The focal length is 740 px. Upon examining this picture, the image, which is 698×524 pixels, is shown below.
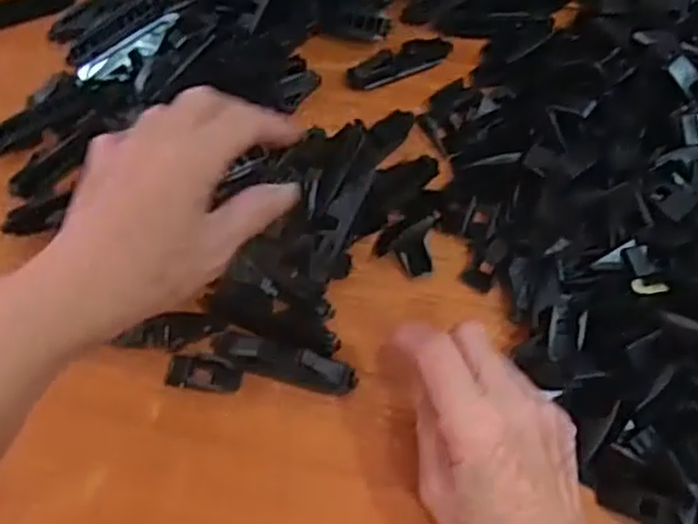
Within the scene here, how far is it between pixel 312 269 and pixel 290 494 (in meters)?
0.12

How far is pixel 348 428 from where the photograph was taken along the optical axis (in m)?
0.40

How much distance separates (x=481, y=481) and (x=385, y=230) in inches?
7.18

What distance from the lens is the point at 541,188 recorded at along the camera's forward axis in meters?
0.45

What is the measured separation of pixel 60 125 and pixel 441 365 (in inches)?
12.65

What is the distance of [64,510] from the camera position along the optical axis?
14.88 inches

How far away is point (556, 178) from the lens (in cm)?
44.2

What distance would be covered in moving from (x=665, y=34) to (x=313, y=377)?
311 millimetres

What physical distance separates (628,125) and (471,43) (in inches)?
5.89

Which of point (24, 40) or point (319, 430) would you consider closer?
point (319, 430)

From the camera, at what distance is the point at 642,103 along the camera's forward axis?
436mm

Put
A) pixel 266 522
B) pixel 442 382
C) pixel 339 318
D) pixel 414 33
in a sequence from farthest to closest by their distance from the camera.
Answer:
pixel 414 33 > pixel 339 318 > pixel 266 522 > pixel 442 382

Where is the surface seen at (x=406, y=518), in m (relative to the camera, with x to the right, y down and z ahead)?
(0.029, 0.132, 0.380)

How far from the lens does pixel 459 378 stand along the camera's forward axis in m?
0.34

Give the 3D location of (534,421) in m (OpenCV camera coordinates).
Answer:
(0.084, 0.072, 0.334)

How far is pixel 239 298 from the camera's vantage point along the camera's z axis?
429 millimetres

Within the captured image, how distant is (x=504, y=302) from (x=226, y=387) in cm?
16.8

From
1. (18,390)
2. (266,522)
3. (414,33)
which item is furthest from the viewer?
(414,33)

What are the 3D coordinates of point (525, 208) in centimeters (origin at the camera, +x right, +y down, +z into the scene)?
(10.7, -3.2, 45.0)

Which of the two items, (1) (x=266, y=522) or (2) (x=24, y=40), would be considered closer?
(1) (x=266, y=522)

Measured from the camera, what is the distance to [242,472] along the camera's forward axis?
39.1cm

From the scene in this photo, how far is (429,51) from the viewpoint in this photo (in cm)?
53.1

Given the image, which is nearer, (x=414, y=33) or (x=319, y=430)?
(x=319, y=430)
